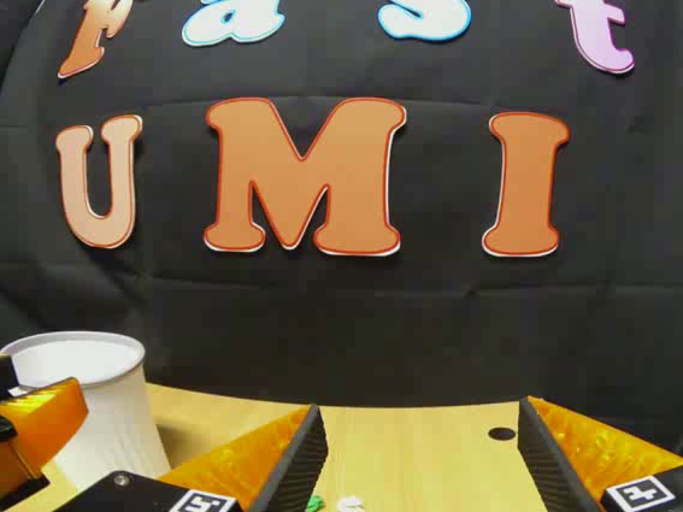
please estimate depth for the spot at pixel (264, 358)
~708 mm

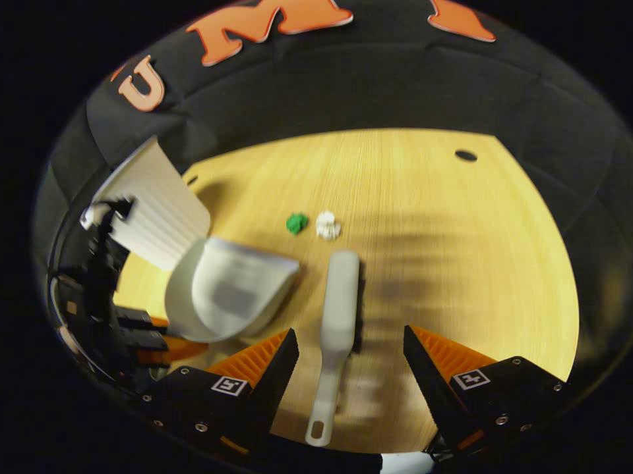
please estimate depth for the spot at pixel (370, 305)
~231 mm

